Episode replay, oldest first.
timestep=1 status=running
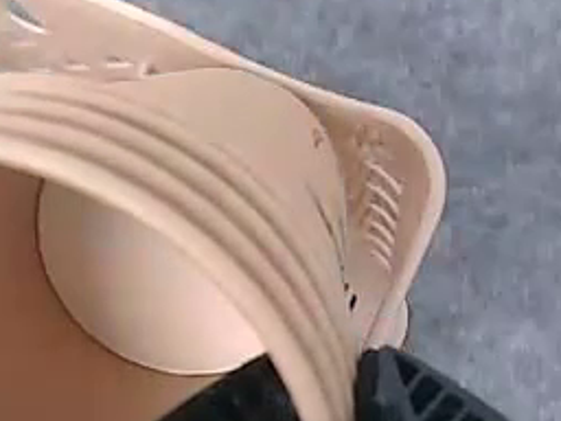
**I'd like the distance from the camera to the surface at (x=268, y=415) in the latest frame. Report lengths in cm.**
11.6

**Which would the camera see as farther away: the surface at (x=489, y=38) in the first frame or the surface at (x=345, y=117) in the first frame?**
surface at (x=489, y=38) in the first frame

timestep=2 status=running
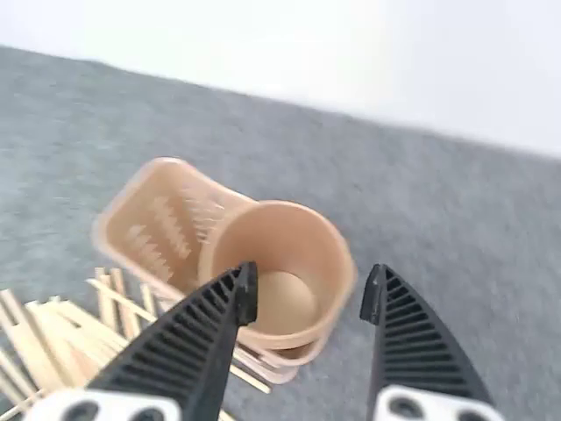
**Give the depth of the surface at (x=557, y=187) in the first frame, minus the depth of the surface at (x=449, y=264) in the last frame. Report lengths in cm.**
-6.1

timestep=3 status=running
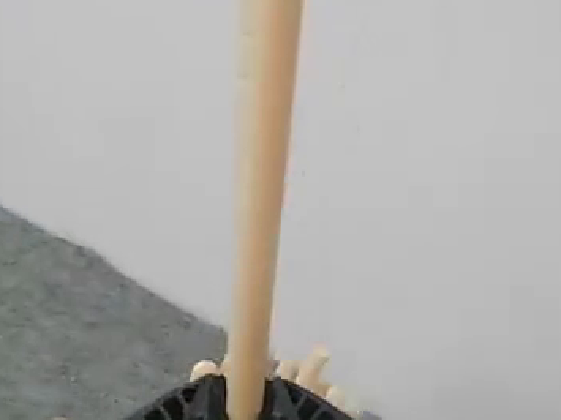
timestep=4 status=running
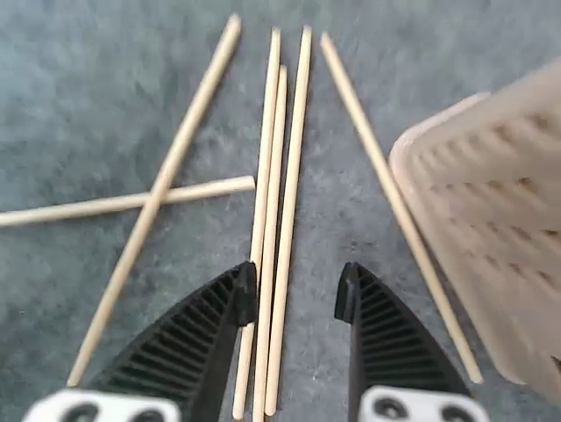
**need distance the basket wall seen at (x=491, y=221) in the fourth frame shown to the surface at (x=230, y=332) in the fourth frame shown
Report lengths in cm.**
9.2

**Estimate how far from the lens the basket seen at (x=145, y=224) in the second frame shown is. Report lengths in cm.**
27.3

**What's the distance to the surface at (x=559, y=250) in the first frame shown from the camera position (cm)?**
34.3

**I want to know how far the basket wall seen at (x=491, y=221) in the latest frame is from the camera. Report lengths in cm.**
13.2

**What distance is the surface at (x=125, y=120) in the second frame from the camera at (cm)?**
46.9

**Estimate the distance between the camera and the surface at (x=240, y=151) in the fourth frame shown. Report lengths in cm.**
19.9

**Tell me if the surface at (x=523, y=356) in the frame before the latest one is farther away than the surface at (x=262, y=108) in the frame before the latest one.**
Yes.

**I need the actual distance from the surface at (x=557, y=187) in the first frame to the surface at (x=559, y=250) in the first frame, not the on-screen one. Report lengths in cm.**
2.4

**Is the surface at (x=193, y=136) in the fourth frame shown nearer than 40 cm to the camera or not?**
Yes.

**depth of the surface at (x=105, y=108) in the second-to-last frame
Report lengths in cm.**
45.4

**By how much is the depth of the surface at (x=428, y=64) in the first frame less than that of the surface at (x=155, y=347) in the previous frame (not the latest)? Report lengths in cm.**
6.0

